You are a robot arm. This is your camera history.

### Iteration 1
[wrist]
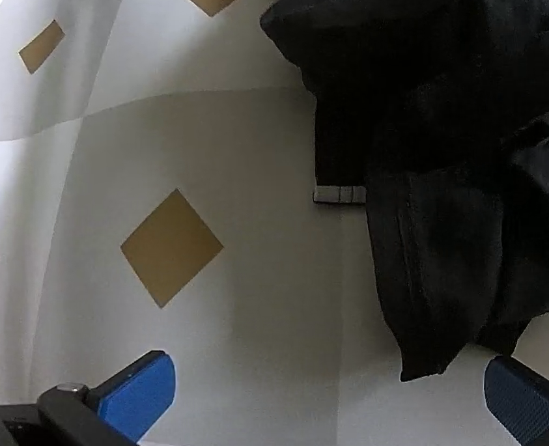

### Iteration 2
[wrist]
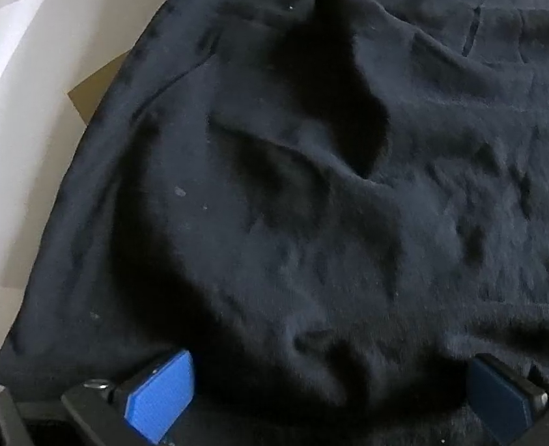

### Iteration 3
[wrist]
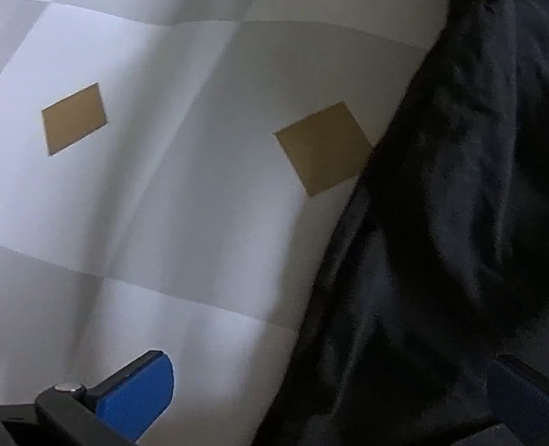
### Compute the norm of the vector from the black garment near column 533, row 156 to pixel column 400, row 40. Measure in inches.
4.3

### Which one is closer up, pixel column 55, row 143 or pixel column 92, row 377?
pixel column 92, row 377

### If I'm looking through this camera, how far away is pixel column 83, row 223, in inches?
9.8

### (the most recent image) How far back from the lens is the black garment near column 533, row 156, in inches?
9.0

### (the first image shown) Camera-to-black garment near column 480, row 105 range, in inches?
5.9

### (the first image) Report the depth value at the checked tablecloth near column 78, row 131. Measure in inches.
11.3

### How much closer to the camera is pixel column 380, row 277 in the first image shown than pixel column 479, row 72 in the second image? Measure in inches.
1.4

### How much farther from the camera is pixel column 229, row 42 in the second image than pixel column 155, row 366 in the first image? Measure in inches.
3.6

